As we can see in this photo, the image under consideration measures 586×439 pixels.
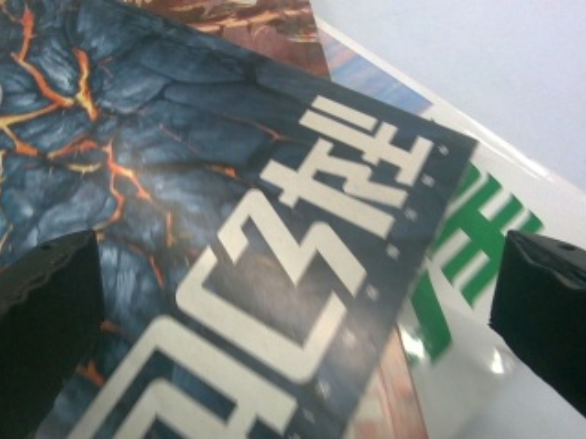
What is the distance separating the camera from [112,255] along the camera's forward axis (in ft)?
0.344

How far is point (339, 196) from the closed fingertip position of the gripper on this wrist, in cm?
2.0

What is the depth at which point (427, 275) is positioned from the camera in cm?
12.1

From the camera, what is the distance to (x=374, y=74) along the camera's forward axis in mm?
163

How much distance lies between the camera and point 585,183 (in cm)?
16.0

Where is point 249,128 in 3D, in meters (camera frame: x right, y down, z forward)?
(-0.014, -0.029, 0.128)

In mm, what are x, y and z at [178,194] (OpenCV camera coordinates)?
(-34, -7, 115)

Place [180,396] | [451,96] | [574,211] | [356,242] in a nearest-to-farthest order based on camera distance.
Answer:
[180,396] → [356,242] → [574,211] → [451,96]

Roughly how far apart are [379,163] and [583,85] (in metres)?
0.126

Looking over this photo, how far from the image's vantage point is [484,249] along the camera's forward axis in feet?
0.412

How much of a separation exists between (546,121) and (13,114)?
20.7 centimetres

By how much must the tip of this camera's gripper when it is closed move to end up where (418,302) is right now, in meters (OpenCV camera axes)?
(0.036, 0.017, 0.004)

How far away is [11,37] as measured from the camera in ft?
0.483

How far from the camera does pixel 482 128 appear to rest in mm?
150

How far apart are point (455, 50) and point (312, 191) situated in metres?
0.128

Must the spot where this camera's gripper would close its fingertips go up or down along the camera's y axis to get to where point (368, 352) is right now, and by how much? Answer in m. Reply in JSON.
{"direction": "down", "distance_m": 0.026}

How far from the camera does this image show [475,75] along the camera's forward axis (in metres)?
0.188

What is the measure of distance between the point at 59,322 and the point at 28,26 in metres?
0.144

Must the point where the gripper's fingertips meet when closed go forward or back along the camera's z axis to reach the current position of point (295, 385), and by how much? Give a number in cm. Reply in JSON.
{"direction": "back", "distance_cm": 2.0}

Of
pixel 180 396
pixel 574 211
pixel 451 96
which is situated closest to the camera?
pixel 180 396

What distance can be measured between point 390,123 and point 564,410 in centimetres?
9.9

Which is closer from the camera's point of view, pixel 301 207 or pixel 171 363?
pixel 171 363

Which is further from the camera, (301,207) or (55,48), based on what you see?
(55,48)

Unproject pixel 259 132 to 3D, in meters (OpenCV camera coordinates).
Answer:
(-0.011, -0.028, 0.127)

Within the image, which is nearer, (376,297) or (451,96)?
(376,297)

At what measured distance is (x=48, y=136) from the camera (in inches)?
4.88

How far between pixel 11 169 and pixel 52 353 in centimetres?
8.1
